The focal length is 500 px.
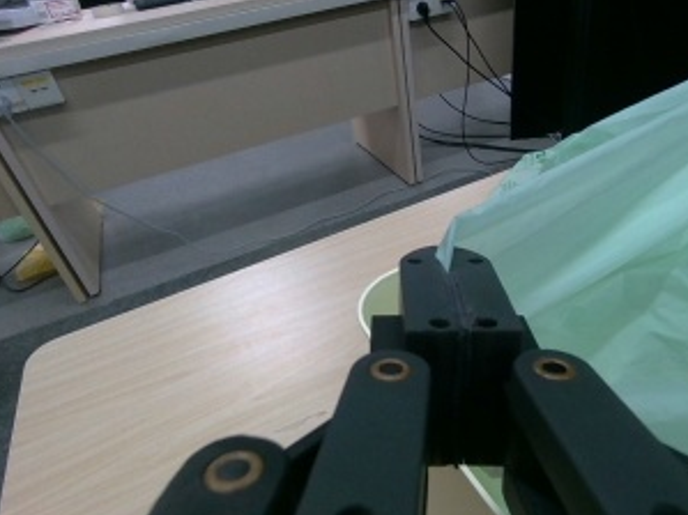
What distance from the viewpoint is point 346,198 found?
6.385ft

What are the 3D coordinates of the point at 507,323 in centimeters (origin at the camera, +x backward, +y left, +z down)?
(-7.9, -2.7, 1.1)

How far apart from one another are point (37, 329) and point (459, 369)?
180.3 cm

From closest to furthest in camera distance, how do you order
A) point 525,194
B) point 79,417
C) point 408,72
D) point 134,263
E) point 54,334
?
point 525,194 < point 79,417 < point 54,334 < point 408,72 < point 134,263

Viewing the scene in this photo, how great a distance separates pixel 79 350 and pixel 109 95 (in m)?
1.180

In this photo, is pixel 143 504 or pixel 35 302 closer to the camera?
pixel 143 504

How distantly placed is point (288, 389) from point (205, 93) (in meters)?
1.332

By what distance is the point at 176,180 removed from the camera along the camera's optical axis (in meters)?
2.364

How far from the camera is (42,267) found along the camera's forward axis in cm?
185.6

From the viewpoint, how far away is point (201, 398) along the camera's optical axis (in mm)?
380

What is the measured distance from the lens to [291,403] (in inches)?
14.18

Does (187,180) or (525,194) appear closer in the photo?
(525,194)

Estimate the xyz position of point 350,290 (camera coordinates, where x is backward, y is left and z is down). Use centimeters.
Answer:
(-45.0, -0.8, 3.0)

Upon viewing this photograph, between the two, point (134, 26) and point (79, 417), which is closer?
point (79, 417)

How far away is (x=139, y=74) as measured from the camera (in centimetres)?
142.8

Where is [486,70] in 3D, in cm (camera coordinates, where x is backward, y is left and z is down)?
(-177.6, -52.7, -69.0)

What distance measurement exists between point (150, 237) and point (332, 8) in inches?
42.22

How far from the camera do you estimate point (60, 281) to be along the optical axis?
71.74 inches

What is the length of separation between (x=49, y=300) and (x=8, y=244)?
0.560 meters

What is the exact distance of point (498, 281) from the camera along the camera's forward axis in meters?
0.095

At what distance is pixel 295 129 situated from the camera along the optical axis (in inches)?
65.99

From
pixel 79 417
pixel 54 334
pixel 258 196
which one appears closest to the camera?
pixel 79 417

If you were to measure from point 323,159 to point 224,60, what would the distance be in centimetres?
86.0
